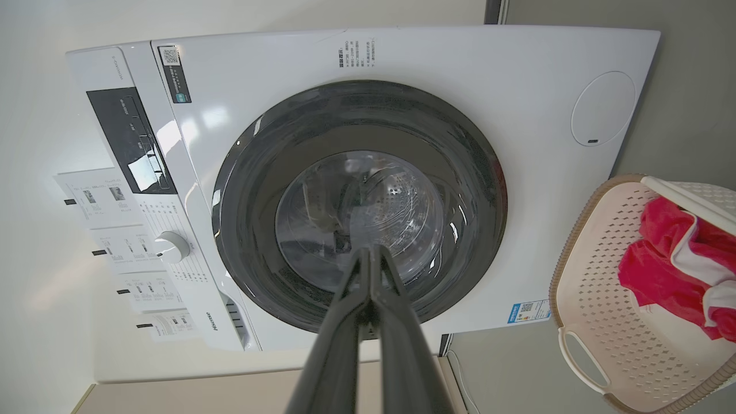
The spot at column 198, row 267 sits 52cm from the camera.
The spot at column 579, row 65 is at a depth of 36cm.
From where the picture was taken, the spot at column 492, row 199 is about 46cm away.
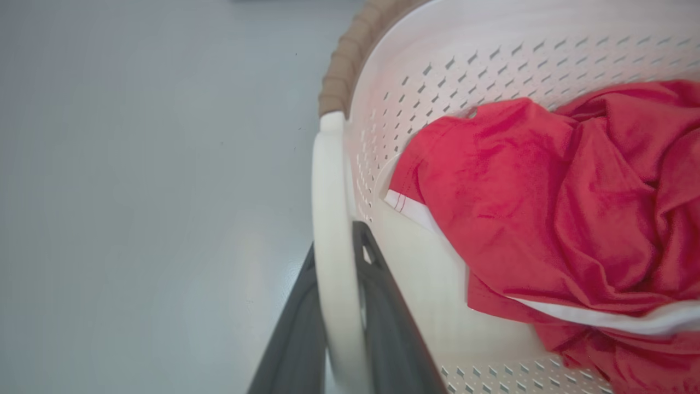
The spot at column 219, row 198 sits 23cm from the camera.
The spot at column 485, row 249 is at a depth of 19cm.
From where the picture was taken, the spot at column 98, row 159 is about 23cm away.
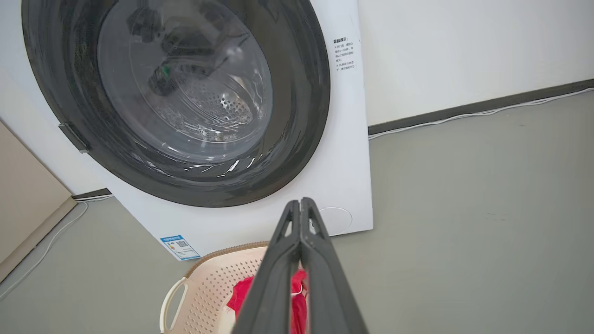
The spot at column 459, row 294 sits 45cm from the camera.
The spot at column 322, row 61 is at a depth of 34cm.
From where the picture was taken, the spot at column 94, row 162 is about 47cm away.
